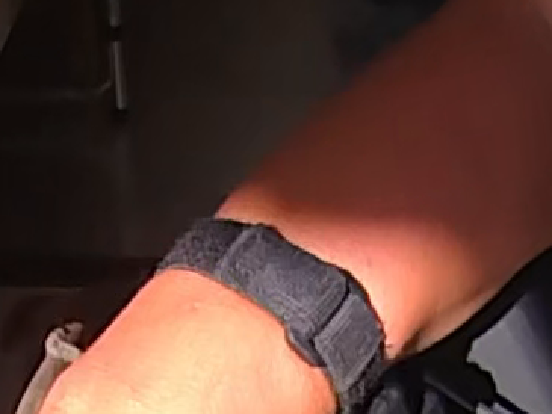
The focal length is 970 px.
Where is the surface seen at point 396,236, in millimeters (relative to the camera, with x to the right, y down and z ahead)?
(34, 8, 285)

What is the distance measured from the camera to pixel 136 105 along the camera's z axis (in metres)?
1.403

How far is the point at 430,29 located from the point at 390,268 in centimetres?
9.2

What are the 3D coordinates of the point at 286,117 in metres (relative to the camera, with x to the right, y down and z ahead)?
(0.016, -0.152, 1.613)

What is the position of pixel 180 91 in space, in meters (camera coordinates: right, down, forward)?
(-0.147, -0.178, 1.467)

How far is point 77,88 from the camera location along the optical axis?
1.333 meters

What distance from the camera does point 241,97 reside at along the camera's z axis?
154.8 cm

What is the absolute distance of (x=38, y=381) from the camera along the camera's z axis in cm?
41.8

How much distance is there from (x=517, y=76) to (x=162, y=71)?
45.50 inches

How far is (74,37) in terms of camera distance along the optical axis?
1274 mm

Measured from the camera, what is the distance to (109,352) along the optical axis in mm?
267

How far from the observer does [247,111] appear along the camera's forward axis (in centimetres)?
156.6

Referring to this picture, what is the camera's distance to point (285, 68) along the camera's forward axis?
156.0 centimetres

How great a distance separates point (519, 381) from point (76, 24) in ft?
3.155

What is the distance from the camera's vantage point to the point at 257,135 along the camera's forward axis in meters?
1.606
